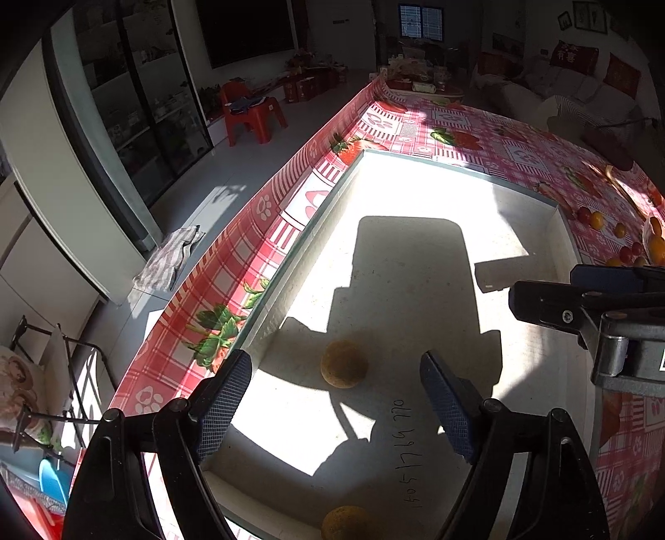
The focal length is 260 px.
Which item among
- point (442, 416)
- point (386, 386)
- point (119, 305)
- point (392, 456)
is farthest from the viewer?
point (119, 305)

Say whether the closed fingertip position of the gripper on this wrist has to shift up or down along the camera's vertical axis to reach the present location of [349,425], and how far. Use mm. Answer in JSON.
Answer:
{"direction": "down", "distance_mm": 39}

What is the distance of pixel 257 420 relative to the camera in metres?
0.123

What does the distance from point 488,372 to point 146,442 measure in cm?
16.9

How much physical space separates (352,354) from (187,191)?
1709mm

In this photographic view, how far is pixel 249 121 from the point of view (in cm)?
157.0

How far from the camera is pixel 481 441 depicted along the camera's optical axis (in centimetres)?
5.7

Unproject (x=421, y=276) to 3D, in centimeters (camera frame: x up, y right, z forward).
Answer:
(0.6, 6.0, 17.1)

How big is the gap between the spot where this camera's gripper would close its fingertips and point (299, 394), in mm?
32

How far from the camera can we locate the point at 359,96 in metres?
0.310

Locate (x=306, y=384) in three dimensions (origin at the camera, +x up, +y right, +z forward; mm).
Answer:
(-56, -16, 134)

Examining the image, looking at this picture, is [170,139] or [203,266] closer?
[203,266]

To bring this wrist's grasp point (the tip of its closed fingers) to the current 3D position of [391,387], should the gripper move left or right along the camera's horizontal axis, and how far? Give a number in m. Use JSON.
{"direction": "right", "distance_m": 0.031}

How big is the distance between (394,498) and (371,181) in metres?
0.246

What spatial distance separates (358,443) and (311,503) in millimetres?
42

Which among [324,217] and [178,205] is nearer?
[324,217]

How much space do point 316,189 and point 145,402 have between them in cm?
21.4

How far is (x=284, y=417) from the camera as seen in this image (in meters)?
0.123

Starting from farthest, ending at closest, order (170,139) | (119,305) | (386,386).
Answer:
(170,139) → (119,305) → (386,386)

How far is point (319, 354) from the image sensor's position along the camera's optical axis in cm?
14.4

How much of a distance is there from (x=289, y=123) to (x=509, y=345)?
2.388 metres

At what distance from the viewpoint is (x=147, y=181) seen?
1204mm

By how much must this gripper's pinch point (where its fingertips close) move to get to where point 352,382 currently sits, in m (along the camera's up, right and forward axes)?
(-0.014, 0.009, -0.009)

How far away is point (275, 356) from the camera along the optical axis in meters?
0.145

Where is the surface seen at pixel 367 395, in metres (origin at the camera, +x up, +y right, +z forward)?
(-0.060, 0.017, 0.128)

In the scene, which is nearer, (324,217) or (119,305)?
(324,217)

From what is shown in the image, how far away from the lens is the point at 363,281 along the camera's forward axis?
0.563ft
